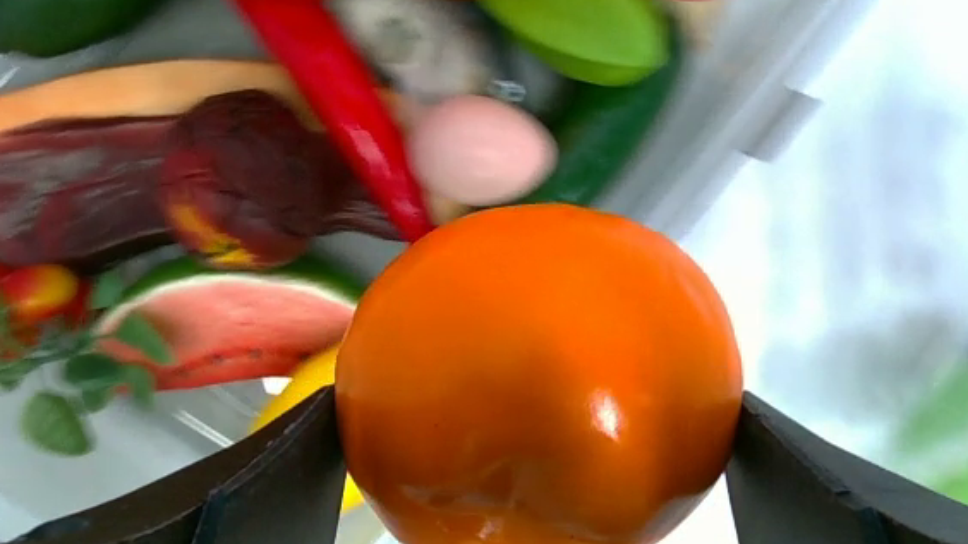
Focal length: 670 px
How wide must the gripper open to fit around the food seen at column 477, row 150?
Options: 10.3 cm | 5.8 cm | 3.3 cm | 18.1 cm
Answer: 5.8 cm
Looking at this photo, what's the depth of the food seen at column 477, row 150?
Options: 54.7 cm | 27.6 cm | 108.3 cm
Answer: 27.6 cm
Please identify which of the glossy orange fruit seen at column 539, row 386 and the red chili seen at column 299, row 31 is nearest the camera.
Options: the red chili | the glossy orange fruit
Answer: the glossy orange fruit
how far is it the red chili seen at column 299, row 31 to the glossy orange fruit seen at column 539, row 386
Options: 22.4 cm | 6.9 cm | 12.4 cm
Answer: 22.4 cm
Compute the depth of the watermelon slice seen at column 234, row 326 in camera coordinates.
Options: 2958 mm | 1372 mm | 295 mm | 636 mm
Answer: 295 mm
